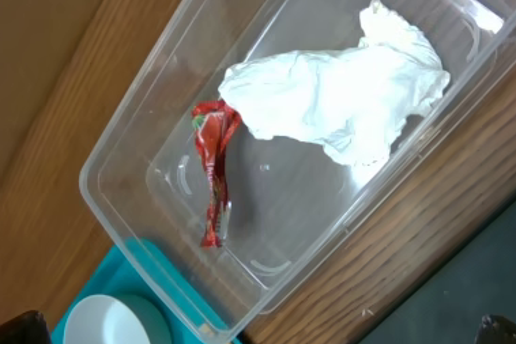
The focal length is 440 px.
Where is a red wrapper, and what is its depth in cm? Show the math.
Location: (217, 120)
Opposite edges: (216, 101), (216, 246)
Size in the image = 246 − 101 = 145 px
True size ≈ 13.1 cm
Distance from the camera = focal length × true size / size in the image = 440 × 13.1 / 145 = 39.8 cm
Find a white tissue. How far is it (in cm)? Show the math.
Location: (335, 99)
Opposite edges: (257, 137), (434, 54)
Size in the image = √((434 − 257)² + (137 − 54)²) = 195 px
True size ≈ 15.6 cm
Distance from the camera = focal length × true size / size in the image = 440 × 15.6 / 195 = 35.2 cm
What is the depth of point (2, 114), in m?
0.508
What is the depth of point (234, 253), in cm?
42.2
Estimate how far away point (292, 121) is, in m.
0.365
